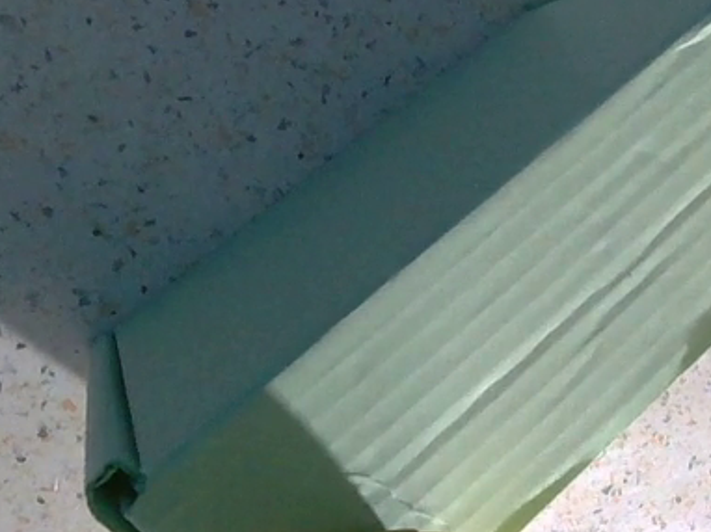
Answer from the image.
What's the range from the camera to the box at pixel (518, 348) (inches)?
3.6
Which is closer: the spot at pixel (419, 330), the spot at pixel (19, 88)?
spot at pixel (419, 330)
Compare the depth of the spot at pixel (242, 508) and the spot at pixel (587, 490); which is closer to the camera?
spot at pixel (242, 508)
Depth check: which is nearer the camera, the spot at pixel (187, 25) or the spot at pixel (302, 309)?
spot at pixel (302, 309)
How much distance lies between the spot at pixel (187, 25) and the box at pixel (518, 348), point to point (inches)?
4.9
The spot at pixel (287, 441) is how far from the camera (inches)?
3.3
